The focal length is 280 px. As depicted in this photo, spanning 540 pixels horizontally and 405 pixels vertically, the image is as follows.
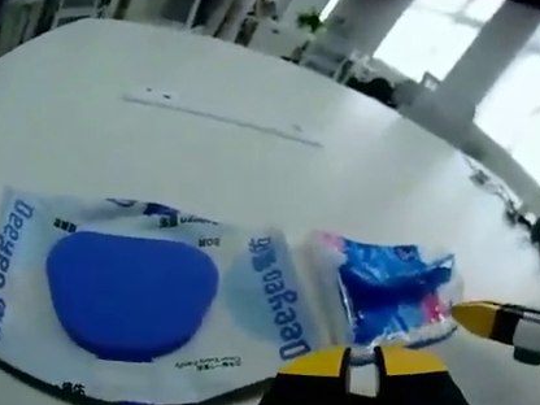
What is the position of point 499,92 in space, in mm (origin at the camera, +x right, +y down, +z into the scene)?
(1952, -1100, 1718)

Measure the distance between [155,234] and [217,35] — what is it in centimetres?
259.8

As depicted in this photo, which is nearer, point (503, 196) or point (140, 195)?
point (140, 195)

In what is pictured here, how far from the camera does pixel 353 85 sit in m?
2.34

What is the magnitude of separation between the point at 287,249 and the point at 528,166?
92.13 inches

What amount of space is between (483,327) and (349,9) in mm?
5760

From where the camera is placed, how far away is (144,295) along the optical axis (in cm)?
13.2

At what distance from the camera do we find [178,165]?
24.4 centimetres

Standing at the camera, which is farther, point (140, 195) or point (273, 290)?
point (140, 195)

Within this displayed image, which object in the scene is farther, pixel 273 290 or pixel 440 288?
pixel 440 288

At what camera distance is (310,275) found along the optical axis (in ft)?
0.65

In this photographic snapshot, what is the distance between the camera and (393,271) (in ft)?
0.61

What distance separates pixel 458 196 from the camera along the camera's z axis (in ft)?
1.65

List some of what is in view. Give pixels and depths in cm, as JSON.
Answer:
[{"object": "white Deeyeo wipes pack", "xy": [133, 294], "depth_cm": 13.0}, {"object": "white table", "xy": [171, 66], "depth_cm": 43.4}]

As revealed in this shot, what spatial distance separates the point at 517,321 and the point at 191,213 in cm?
26.4

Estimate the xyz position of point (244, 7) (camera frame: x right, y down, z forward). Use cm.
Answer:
(-38.6, -176.9, 208.2)

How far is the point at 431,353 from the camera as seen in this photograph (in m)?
0.17

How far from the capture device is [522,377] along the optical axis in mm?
158
